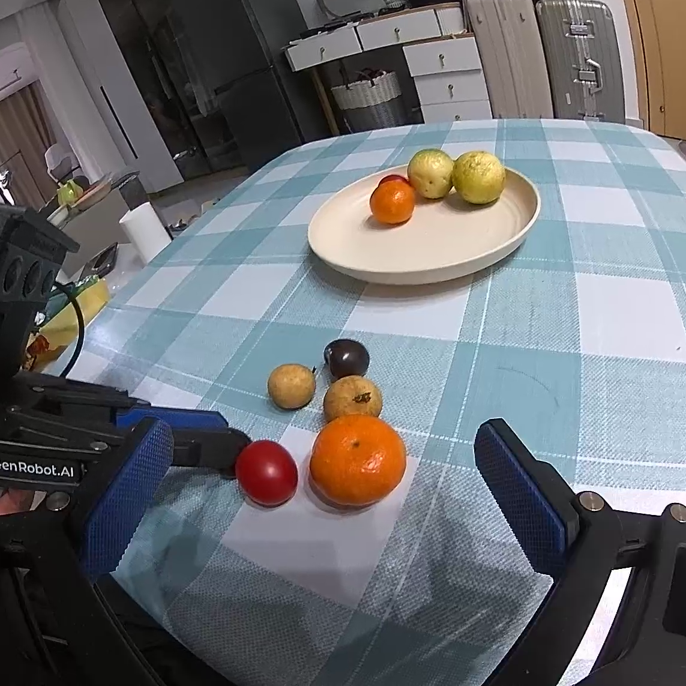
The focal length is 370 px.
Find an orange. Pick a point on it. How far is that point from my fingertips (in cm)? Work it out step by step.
Where the fingertips would meet: at (327, 423), depth ≈ 12.9 cm
Orange: at (358, 460), depth ≈ 13.8 cm
Ahead = object depth - fingertip depth = 13.8 - 12.9 = 0.9 cm
Right of the fingertips ≈ 1.2 cm
Down from the fingertips ≈ 1.8 cm
Distance = sqrt(ahead^2 + right^2 + down^2) = sqrt(0.9^2 + 1.2^2 + 1.8^2) = 2.3 cm
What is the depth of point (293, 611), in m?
0.121
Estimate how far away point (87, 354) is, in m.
0.350
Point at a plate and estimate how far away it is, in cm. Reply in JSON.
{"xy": [451, 237], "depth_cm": 27.7}
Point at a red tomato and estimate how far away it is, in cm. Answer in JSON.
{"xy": [264, 465], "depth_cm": 15.6}
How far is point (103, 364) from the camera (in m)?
0.321
